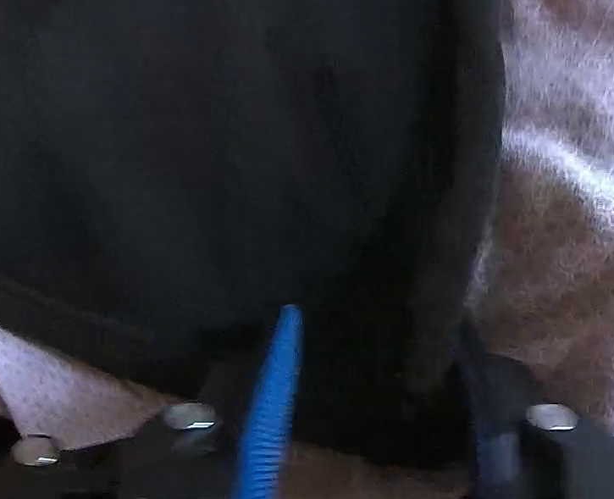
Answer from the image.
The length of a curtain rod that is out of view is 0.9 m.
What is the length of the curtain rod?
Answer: The length of the curtain rod is 0.9 m.
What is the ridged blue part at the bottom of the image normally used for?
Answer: It appears to be a gripper finger, which is normally used for grasping and holding objects.
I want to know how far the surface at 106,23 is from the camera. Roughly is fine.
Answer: approximately 18 cm
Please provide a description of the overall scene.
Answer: A large piece of dark fabric fills much of the view and lies over a brownish-pink, textured covering. At the bottom edge, a ridged blue finger and black parts with round metallic fasteners are visible, apparently belonging to the gripper.
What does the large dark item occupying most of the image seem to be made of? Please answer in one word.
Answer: Fabric
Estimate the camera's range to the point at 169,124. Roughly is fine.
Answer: approximately 15 cm
